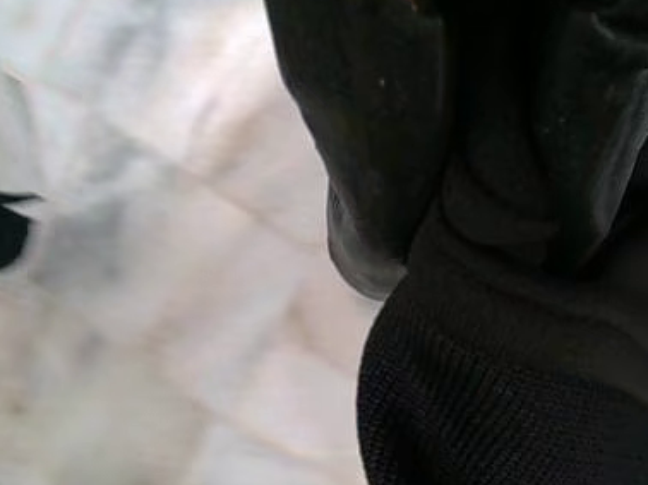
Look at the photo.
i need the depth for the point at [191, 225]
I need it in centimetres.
Around 88.7cm.
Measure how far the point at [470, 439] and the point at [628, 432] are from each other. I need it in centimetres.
~1.9cm
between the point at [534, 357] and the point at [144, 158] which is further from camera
The point at [144, 158], I'd say.
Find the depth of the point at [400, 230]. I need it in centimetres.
About 8.2cm from the camera.
